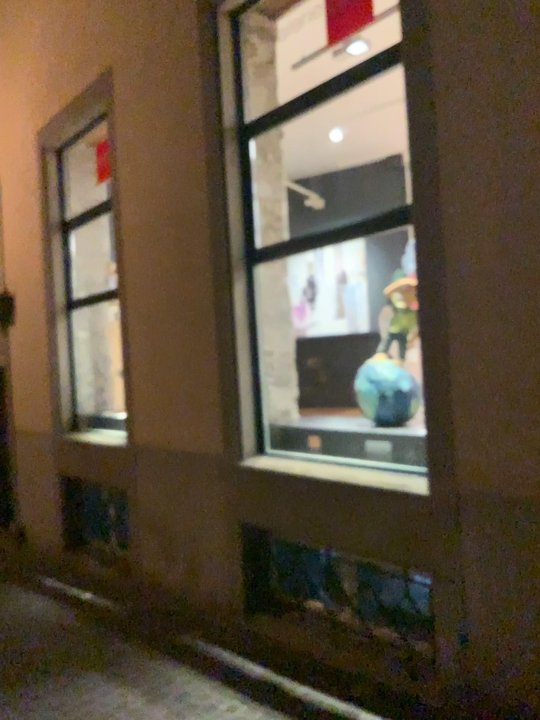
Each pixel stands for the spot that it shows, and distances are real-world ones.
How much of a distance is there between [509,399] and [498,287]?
484 millimetres

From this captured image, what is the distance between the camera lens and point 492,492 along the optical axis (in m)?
2.66

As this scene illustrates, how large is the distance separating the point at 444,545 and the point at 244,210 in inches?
97.5

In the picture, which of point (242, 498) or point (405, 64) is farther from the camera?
point (242, 498)

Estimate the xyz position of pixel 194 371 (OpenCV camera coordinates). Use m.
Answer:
(-0.54, 0.14, 4.40)

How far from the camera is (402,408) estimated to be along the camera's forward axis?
3613 millimetres

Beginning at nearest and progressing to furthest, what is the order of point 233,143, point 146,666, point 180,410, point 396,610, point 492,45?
point 492,45
point 396,610
point 146,666
point 233,143
point 180,410

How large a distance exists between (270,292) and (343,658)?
8.00 feet

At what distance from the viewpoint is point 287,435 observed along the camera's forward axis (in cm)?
420

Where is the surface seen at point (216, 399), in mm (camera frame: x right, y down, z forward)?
(-360, 325, 4199)

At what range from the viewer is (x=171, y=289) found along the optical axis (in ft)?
15.1

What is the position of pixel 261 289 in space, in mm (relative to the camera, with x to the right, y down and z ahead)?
(-52, -449, 4383)

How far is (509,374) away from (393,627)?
1598mm

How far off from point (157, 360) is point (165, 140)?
1.68 m

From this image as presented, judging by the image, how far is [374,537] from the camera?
3164 mm

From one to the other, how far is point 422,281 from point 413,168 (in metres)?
0.53

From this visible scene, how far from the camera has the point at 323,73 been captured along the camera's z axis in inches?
150

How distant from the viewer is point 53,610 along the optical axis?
4.76 meters

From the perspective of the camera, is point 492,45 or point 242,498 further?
point 242,498

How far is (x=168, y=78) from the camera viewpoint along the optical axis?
458 centimetres

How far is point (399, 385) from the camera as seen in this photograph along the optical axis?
11.9 ft

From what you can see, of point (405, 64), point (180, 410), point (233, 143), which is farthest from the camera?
point (180, 410)

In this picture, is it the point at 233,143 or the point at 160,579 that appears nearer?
the point at 233,143
